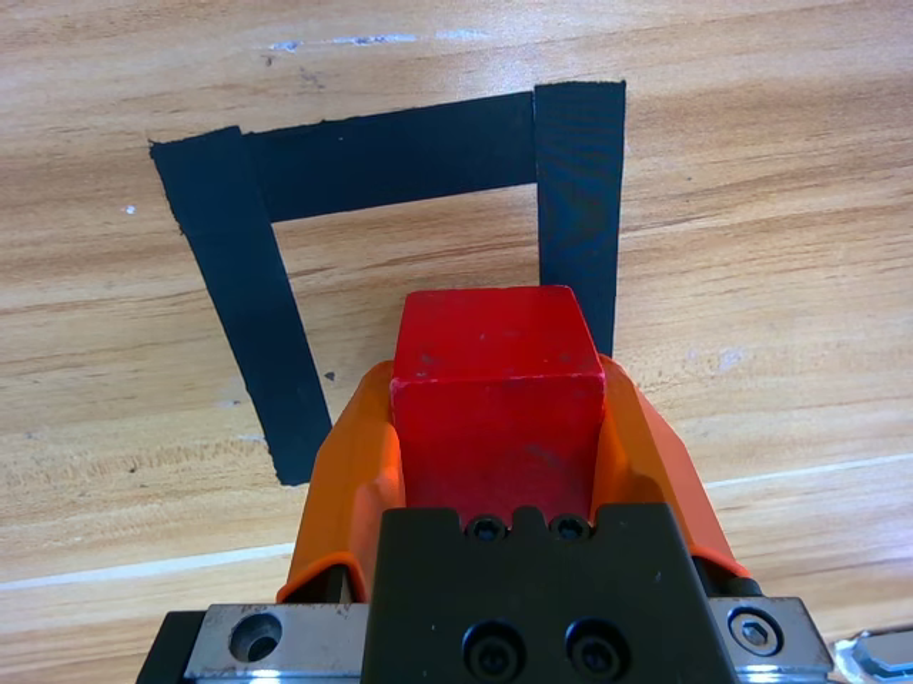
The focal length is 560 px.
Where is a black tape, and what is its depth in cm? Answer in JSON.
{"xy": [204, 170], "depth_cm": 12.2}
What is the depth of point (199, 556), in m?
0.188
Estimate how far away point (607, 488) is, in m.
0.109
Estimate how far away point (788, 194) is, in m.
0.136
